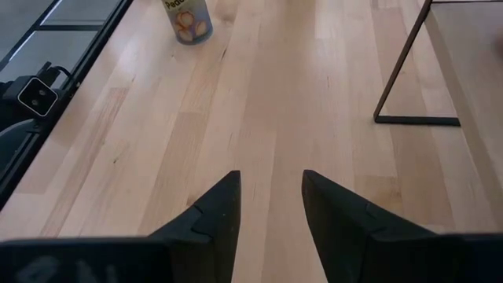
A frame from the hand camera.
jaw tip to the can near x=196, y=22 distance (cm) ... 37.8
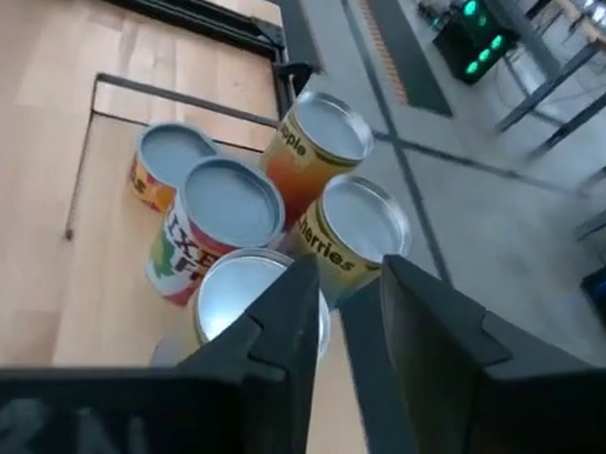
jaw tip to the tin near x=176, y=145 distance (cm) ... 26.1
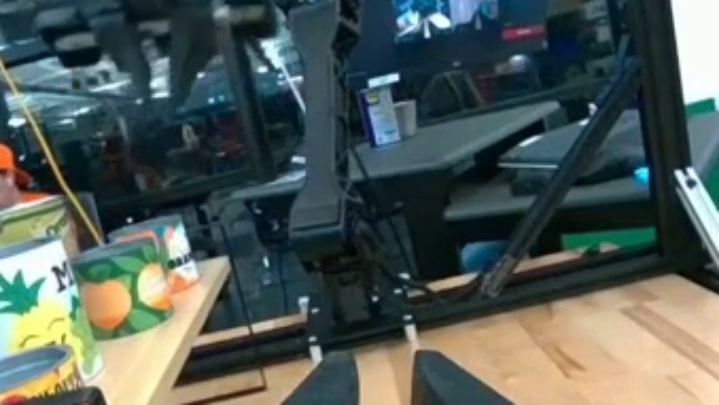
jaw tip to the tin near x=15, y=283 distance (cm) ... 31.8
